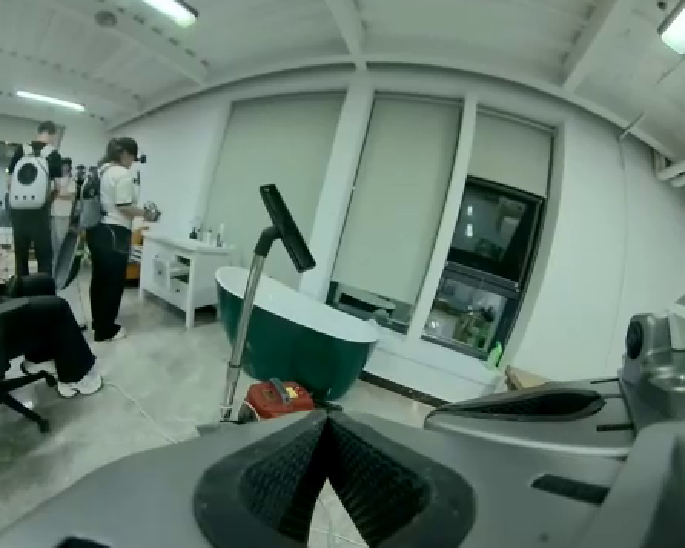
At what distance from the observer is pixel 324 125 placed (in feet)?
6.902

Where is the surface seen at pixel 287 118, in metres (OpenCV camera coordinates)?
(-0.551, -1.667, 2.216)

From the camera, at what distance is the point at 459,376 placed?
5.293ft

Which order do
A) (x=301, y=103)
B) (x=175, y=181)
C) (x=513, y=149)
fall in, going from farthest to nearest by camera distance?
(x=175, y=181) → (x=301, y=103) → (x=513, y=149)

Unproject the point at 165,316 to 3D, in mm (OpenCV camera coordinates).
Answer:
(-1742, 396, 1888)

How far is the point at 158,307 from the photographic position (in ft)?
6.636

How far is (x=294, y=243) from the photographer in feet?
1.817

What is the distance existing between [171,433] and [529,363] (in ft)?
7.758

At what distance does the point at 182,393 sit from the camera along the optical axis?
1.065 meters

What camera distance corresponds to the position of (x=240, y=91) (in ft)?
7.321

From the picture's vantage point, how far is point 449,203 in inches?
64.87

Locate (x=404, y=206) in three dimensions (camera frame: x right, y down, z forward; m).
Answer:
(0.524, -0.572, 1.917)

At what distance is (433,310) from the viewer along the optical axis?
1.923 m

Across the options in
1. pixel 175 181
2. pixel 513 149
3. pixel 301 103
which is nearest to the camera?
pixel 513 149

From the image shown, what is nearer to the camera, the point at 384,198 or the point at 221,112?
the point at 384,198

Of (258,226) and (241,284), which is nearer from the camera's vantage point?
(241,284)

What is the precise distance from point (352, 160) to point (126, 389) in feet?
7.609

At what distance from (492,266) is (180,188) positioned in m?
3.498

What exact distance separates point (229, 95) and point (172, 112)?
3.878 ft

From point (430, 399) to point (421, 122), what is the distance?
2.359 meters

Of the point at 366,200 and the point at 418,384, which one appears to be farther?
the point at 366,200

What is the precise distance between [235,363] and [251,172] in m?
2.320

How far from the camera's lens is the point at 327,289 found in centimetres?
212.6
